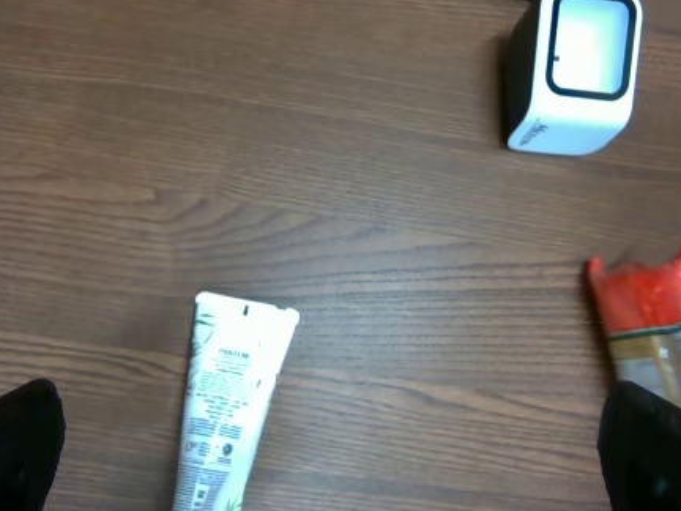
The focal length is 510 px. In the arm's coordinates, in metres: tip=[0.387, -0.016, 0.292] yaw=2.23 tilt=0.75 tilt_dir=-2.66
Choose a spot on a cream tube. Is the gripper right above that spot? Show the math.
Cream tube: at (230, 401)
Where the gripper would land: (258, 383)
Offset right in the picture ~ -0.018 m
Offset up in the picture ~ -0.012 m
Picture right, in the arm's axes = (cos(yaw), sin(yaw)) = (cos(2.23), sin(2.23)) = (-0.612, 0.790)
Picture up, in the arm's axes = (-sin(yaw), cos(yaw)) = (-0.790, -0.612)
Move = offset right * picture right + offset up * picture up = -0.018 * (-0.612, 0.790) + (-0.012) * (-0.790, -0.612) = (0.020, -0.007) m
New position = tip + move = (0.387, -0.016) + (0.020, -0.007) = (0.407, -0.023) m
Distance to move = sqrt(0.020**2 + (-0.007)**2) = 0.021 m
Lined up (within 0.02 m)? 0.021 >= 0.02, so no
